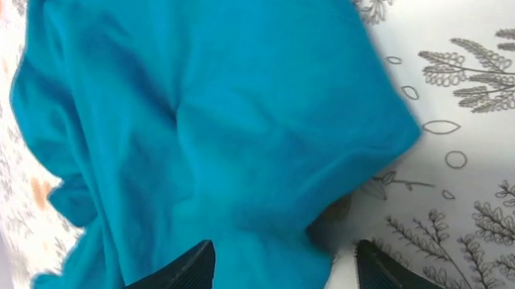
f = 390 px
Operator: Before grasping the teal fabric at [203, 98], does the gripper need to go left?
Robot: Yes.
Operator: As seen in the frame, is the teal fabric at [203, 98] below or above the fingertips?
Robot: Above.
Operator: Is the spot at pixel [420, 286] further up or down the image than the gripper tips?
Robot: Down.
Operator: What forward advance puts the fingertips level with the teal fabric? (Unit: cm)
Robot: 8 centimeters.
